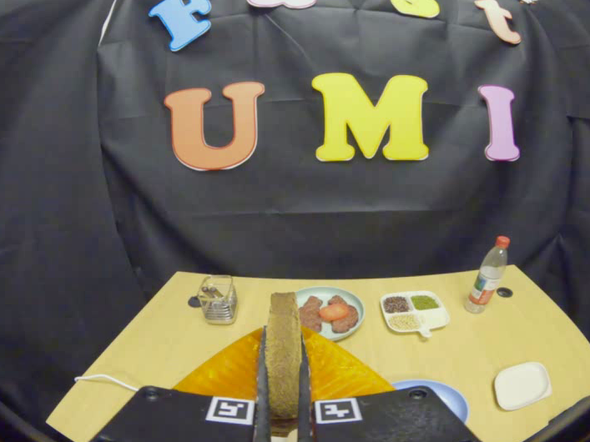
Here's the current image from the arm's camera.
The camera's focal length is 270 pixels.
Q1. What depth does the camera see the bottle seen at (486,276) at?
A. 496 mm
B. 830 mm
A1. A

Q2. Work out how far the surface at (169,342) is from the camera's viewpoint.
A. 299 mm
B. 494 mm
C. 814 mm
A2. B

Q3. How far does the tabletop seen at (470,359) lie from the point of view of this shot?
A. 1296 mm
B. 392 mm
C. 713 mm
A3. B

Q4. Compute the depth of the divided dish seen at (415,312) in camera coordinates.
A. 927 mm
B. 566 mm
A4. B

